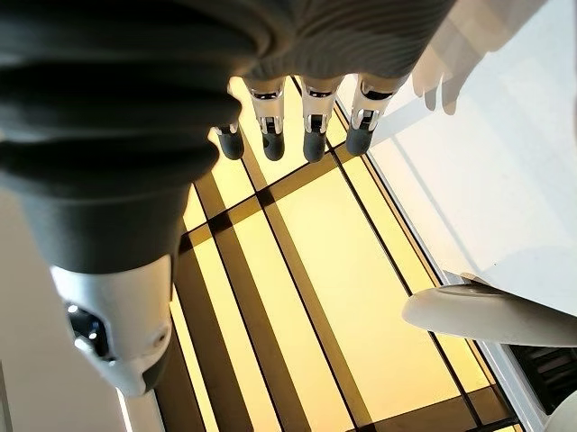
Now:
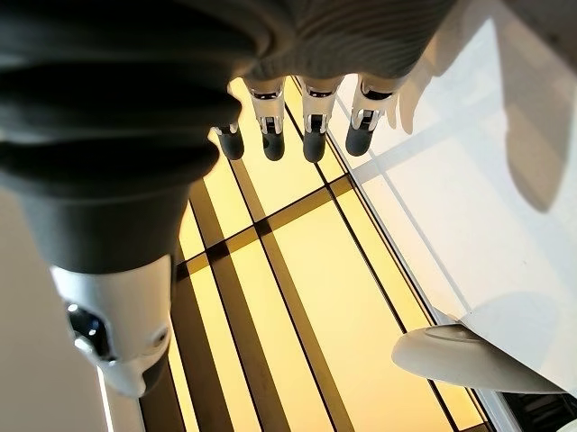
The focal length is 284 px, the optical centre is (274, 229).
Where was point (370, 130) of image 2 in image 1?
on the gripper
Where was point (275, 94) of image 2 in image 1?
on the gripper
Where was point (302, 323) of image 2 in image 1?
[307, 292]
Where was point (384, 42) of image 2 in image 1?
on the gripper
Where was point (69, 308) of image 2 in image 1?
on the gripper
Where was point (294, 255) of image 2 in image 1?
[298, 224]
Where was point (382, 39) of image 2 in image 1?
on the gripper
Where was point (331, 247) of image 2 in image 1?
[336, 215]
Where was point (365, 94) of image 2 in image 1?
on the gripper
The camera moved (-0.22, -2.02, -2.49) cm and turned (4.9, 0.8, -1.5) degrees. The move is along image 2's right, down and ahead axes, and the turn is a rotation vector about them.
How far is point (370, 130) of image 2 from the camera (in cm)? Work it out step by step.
Match in image 1: it moves with the camera, so can't triangulate
Depth ≈ 14.0 cm
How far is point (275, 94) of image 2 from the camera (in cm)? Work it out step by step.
Match in image 1: it moves with the camera, so can't triangulate
Depth ≈ 13.5 cm
